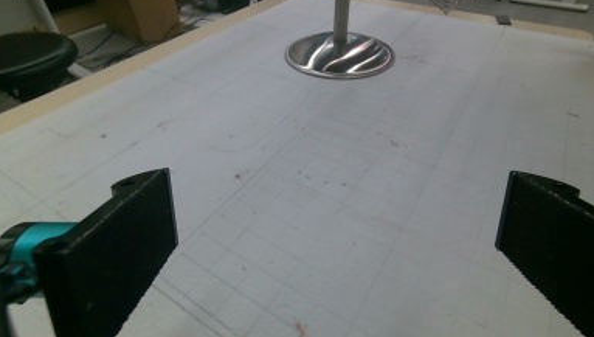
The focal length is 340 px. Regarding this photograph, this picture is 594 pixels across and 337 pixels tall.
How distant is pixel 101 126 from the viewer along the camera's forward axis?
1.139 feet

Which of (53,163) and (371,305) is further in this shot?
(53,163)

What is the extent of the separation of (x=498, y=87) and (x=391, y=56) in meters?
0.135

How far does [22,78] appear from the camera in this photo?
37.17 inches

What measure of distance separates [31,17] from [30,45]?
2.798 feet

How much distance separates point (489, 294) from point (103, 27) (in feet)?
8.726

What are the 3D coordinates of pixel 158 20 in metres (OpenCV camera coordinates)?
(-0.820, -0.877, 1.996)

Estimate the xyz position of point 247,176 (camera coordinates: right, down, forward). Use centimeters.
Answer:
(-4.2, 0.7, 28.7)

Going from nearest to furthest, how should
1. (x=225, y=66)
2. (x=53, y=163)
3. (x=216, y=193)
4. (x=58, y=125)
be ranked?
(x=216, y=193)
(x=53, y=163)
(x=58, y=125)
(x=225, y=66)

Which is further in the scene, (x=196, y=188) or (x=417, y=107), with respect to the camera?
(x=417, y=107)

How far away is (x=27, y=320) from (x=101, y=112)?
0.231m

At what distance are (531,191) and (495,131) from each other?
0.297 meters

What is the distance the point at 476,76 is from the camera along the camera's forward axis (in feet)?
1.334

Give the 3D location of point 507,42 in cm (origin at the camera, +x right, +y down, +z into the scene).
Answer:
(31.0, -18.5, 48.4)

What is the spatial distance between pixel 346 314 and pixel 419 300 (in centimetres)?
4.6

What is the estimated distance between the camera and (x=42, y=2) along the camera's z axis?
1.546 meters

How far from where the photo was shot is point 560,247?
6.2cm

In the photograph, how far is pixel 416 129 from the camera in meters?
0.329

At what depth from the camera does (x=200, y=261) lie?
0.227 m

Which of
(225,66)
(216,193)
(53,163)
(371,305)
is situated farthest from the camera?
(225,66)

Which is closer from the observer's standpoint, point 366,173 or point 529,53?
point 366,173

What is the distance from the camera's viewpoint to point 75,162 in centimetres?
30.7

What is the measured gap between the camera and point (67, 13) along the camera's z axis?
2.045 m
